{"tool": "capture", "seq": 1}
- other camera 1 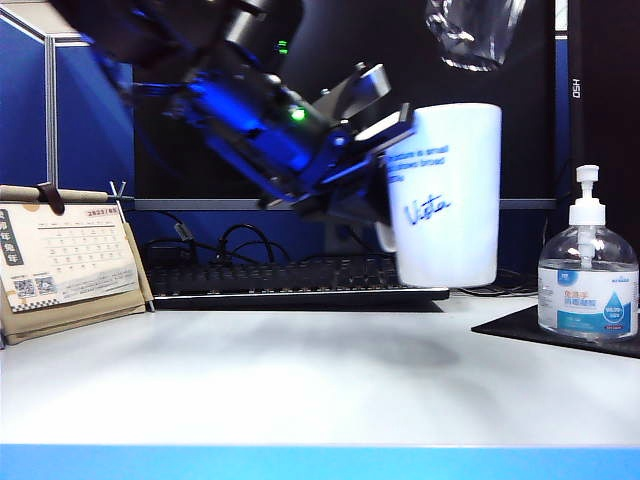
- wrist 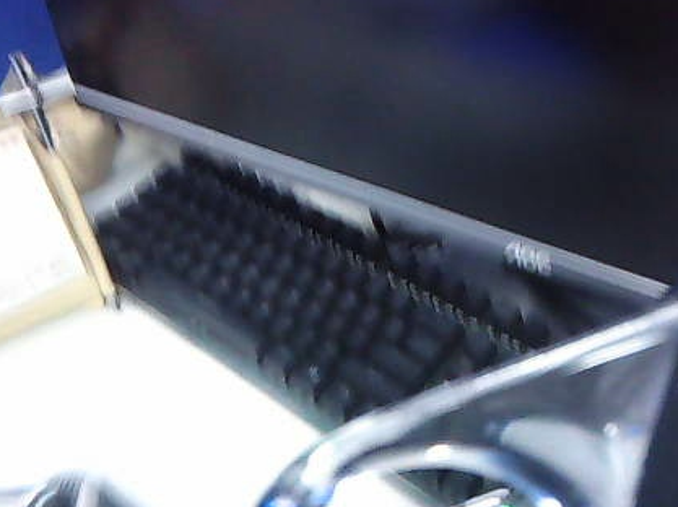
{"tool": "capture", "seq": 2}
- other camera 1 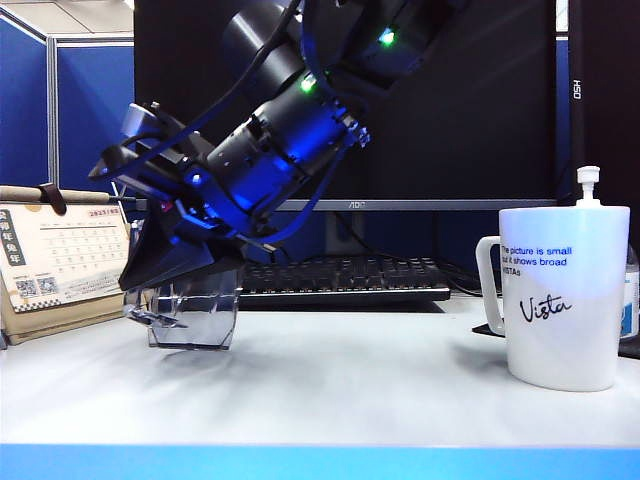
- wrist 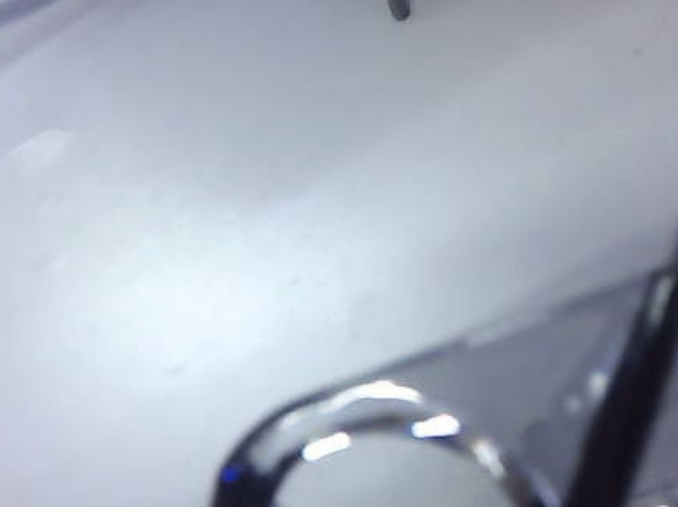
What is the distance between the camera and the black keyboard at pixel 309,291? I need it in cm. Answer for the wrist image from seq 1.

About 51 centimeters.

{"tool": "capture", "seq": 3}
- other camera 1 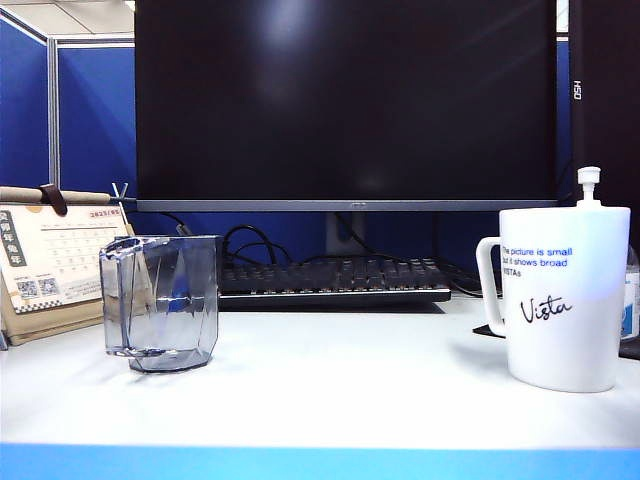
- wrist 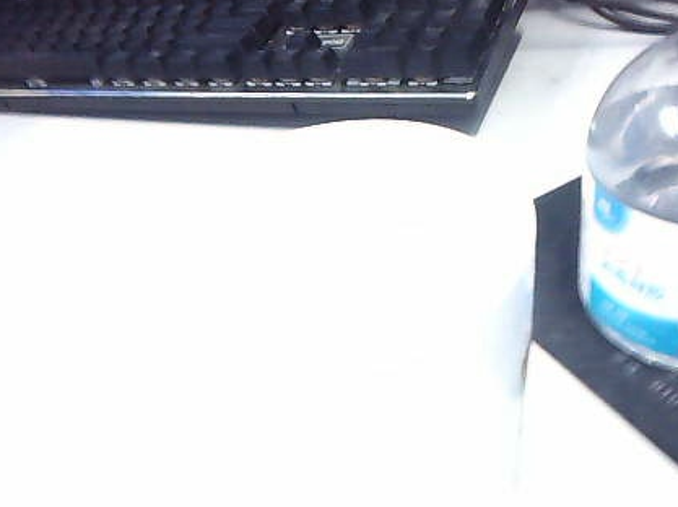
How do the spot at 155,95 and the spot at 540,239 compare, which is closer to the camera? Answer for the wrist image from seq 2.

The spot at 540,239 is nearer.

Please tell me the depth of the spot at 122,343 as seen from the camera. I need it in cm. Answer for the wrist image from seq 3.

Somewhere near 32 centimeters.

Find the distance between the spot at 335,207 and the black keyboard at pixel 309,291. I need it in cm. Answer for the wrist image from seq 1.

The distance is about 9 centimeters.

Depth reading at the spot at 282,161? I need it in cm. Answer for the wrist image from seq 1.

Estimated at 44 centimeters.

